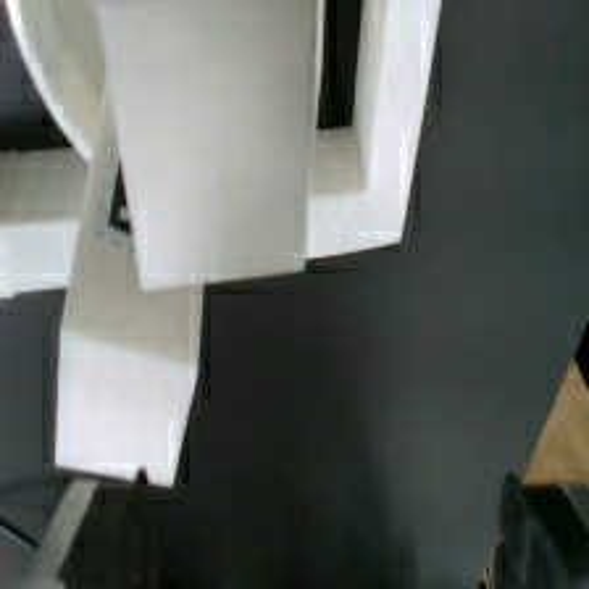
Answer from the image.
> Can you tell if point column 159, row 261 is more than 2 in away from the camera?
yes
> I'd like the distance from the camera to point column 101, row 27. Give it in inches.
Its depth is about 2.7 in.
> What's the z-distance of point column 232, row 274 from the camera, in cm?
9.2 cm from the camera.
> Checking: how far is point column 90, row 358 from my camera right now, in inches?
I'd say 4.6 in.
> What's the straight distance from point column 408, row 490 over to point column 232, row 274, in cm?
About 30.0 cm.
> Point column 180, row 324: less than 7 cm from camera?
no
